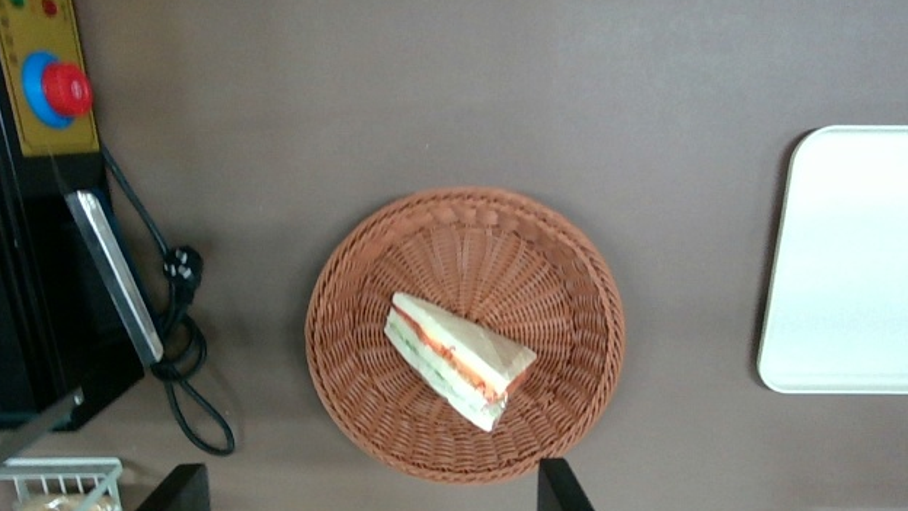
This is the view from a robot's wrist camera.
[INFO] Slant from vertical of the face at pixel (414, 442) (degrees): 34°
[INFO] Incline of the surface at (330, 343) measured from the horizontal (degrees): 60°
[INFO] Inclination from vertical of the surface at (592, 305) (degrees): 27°
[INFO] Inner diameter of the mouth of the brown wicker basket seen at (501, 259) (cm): 27.3 centimetres
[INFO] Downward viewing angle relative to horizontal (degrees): 77°
